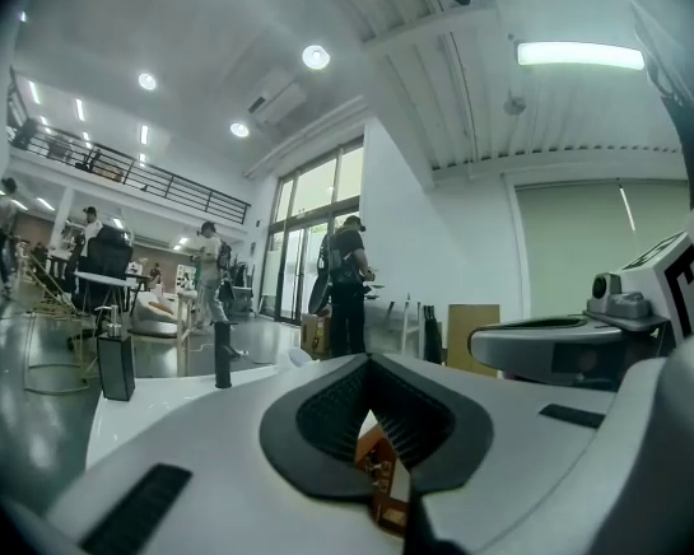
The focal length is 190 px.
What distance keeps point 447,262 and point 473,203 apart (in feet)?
2.949

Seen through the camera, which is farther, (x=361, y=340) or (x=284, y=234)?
(x=284, y=234)

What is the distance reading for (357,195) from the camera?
360.1 cm

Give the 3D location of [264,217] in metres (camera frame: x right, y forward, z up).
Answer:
(-2.417, 5.243, 1.719)

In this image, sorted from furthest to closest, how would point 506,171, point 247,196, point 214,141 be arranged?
point 247,196, point 214,141, point 506,171

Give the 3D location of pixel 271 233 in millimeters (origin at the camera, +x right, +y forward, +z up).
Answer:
(-2153, 5267, 1229)

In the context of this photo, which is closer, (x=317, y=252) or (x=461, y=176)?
(x=461, y=176)

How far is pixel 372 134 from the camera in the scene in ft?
10.607

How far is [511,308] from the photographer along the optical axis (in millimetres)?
1807

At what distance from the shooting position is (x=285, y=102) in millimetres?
3238

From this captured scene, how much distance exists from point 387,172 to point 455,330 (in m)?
2.668

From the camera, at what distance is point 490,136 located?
5.087ft

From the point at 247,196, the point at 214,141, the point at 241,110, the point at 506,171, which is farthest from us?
the point at 247,196

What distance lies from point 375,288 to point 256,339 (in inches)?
76.95

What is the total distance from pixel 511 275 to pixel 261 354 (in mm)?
3111

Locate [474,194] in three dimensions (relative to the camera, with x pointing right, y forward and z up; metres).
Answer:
(1.708, 2.134, 1.119)

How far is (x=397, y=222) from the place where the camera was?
275.6cm

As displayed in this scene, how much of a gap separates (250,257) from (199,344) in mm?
3535

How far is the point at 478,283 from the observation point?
206.8 centimetres

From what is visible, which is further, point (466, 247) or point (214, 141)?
point (214, 141)

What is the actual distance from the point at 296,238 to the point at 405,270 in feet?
10.002

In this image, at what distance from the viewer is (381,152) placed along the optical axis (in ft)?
10.051

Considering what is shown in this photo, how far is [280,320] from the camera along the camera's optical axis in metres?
4.641
